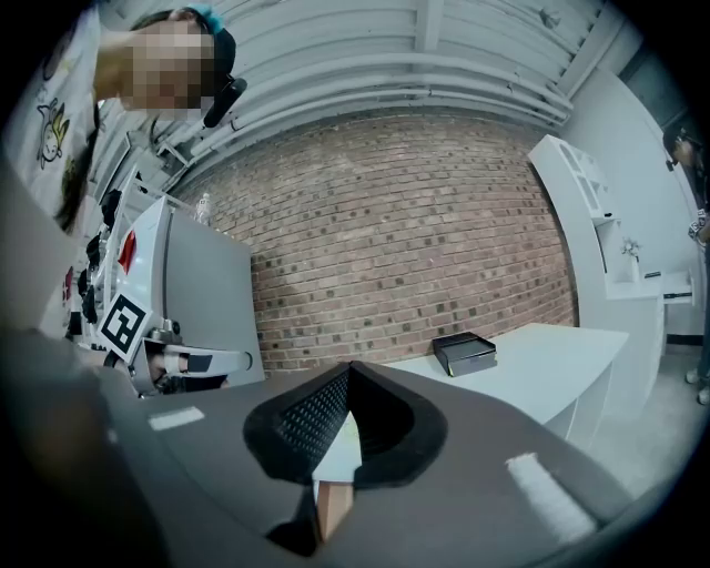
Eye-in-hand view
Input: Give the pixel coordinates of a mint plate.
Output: I can't spot any mint plate.
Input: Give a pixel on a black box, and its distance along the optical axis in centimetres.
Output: (x=465, y=353), 55.0 centimetres
